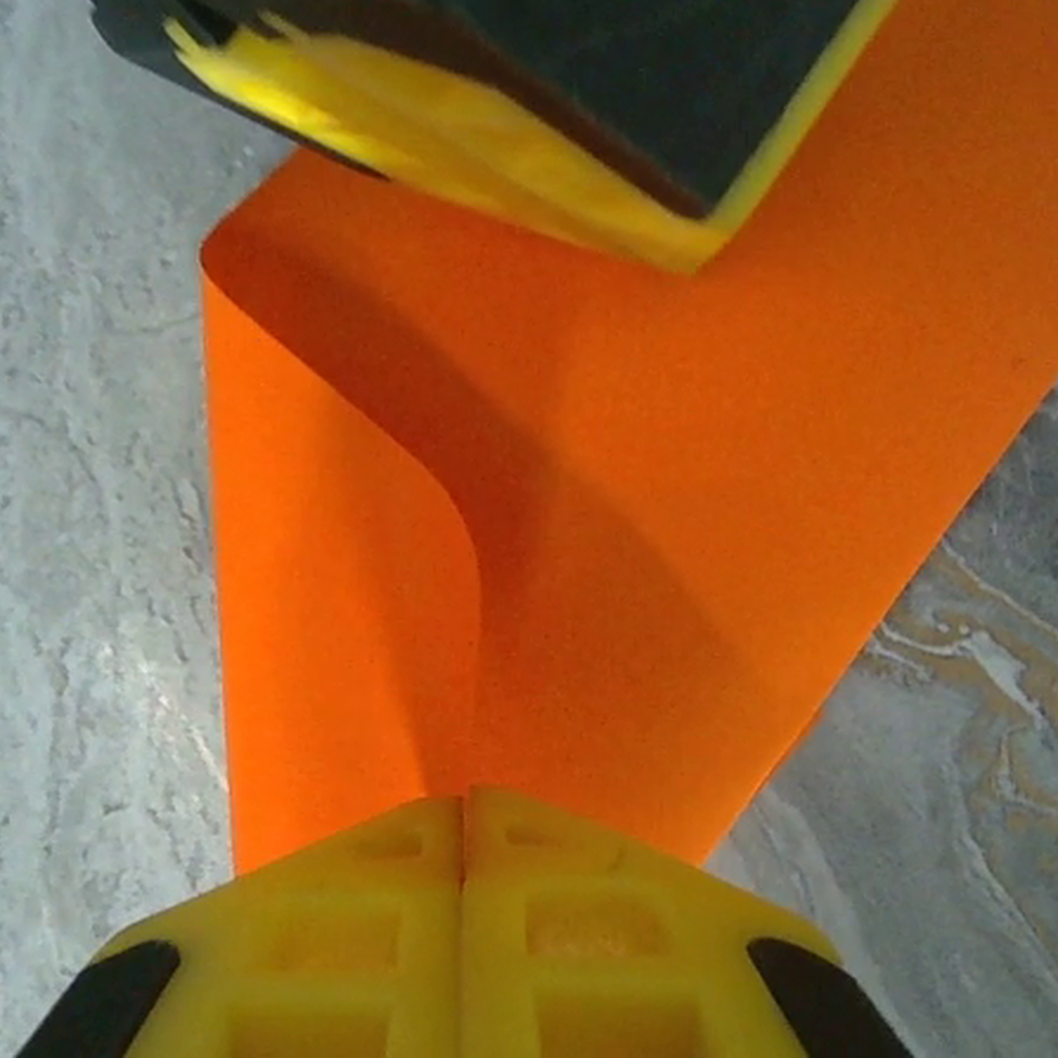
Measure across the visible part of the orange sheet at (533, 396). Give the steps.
True size ≈ 10.2 cm
Edges: (212, 403), (1049, 385)
Size in the image = sqrt((1049 - 212)^2 + (403 - 385)^2) = 837 px
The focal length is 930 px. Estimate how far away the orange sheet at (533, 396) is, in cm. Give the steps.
Depth = focal length * true size / size in the image = 930 * 10.2 / 837 = 11.3 cm
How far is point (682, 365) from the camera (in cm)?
10.9
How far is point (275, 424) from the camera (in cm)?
11.9
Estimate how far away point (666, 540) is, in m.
0.106
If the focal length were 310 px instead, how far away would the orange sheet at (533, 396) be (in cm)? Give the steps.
Depth = focal length * true size / size in the image = 310 * 10.2 / 837 = 3.8 cm
